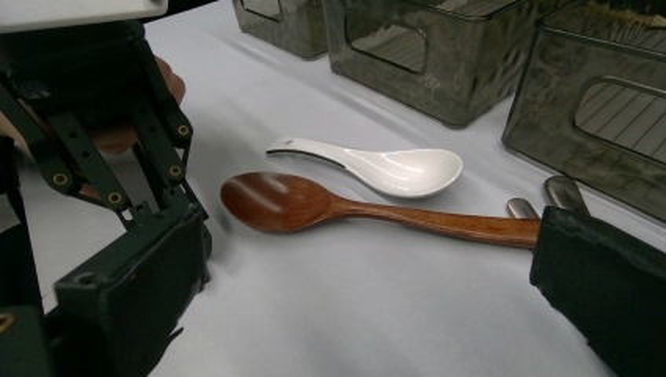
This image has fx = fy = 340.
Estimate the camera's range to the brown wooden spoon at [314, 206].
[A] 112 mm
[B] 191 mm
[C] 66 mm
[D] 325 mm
B
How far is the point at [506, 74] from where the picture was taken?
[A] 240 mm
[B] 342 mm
A
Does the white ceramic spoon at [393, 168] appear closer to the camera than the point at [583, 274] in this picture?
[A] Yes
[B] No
B
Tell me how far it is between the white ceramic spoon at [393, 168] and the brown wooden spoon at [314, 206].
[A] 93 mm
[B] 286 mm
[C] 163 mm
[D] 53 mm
D
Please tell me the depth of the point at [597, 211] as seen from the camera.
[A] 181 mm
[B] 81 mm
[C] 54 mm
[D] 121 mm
A
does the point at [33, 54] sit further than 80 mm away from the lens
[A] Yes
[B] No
A
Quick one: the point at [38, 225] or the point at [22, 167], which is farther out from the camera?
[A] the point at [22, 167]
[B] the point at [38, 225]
A
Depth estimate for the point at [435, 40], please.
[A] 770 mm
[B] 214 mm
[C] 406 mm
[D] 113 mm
B
